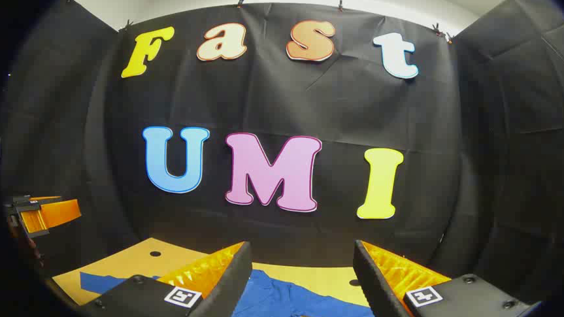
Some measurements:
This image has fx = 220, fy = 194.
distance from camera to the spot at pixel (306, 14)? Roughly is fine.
approx. 33 inches
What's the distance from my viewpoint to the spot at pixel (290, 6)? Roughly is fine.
approx. 33 inches
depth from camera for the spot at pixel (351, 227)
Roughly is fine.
approx. 31 inches
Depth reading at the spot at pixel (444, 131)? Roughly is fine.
approx. 29 inches
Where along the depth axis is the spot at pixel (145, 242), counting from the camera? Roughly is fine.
approx. 33 inches
